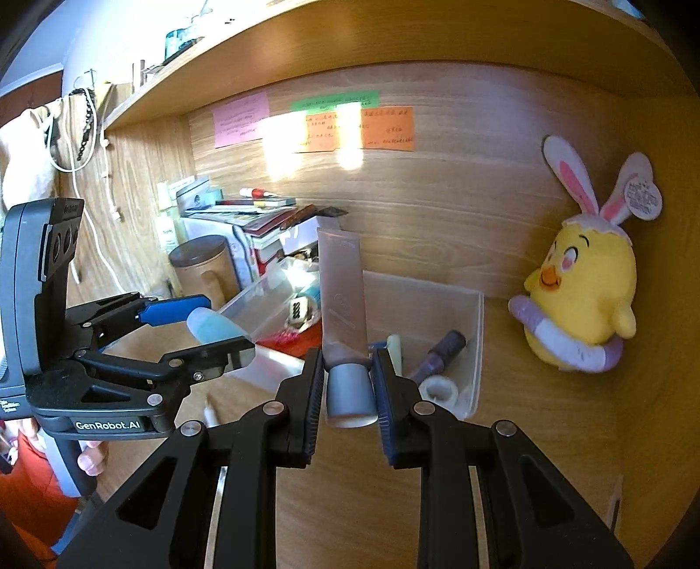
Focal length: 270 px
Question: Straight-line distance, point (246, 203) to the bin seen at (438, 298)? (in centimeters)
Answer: 33.4

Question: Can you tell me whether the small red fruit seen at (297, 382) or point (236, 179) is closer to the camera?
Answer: Not in frame

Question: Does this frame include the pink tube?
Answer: Yes

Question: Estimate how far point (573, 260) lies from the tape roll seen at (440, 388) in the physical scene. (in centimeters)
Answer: 19.0

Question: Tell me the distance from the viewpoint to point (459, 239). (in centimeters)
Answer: 36.5

